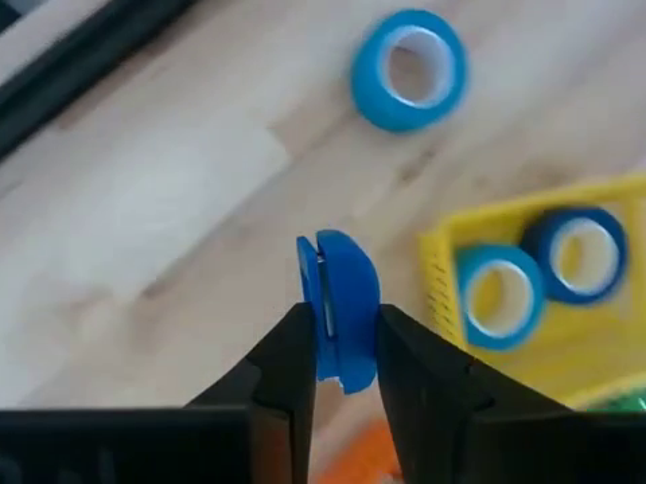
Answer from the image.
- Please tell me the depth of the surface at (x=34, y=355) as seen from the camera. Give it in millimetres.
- 219 millimetres
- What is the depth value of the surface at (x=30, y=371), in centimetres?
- 21.9 centimetres
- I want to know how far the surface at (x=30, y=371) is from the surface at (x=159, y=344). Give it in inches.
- 2.6 inches
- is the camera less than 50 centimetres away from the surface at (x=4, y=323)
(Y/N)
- Y
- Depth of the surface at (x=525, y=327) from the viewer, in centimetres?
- 25.3 centimetres
